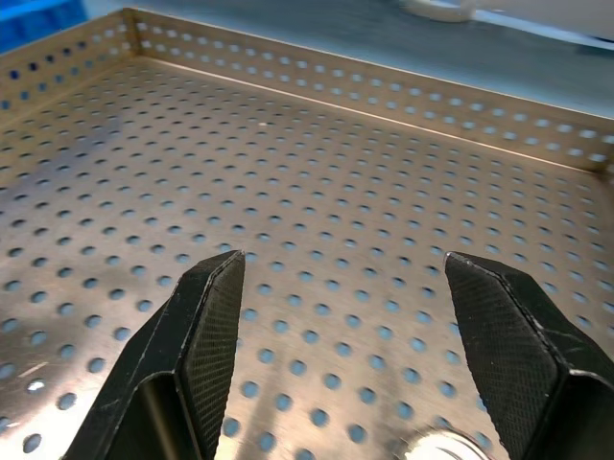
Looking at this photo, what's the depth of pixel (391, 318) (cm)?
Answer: Around 18 centimetres
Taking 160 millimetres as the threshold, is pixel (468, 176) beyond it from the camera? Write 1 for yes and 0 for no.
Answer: 1
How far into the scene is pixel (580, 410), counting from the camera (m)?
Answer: Around 0.06 metres
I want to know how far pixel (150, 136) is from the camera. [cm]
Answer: Around 26 centimetres
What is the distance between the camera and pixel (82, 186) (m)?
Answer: Around 0.22 metres
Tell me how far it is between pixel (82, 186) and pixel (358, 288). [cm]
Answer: Around 17 centimetres
